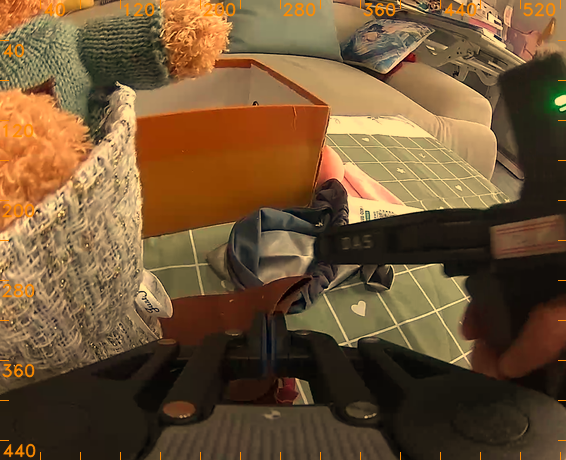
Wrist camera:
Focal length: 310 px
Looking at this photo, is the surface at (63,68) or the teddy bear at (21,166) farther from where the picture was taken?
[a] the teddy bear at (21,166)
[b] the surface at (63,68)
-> b
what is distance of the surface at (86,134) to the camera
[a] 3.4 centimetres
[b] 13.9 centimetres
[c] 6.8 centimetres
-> c
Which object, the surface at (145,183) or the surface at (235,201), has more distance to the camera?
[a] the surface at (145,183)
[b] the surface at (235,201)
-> b
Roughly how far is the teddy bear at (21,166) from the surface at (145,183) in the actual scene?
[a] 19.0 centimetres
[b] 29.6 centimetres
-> a
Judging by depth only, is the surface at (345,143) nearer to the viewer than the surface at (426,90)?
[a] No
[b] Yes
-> b
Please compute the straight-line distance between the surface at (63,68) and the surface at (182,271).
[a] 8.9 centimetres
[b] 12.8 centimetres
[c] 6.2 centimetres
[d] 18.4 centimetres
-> d
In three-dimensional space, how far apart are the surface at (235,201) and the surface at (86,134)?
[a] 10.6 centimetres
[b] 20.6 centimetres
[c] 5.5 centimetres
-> b
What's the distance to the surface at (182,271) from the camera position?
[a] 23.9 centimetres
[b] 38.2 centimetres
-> a
